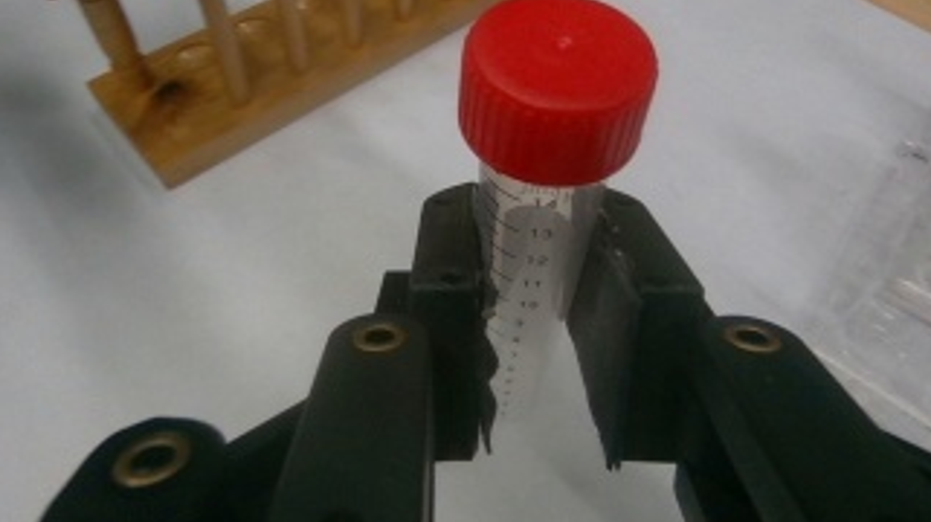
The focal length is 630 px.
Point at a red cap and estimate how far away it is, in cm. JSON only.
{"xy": [558, 56], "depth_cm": 5.7}
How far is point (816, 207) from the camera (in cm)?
26.9
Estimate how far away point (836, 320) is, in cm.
23.5
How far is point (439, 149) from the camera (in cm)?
28.2
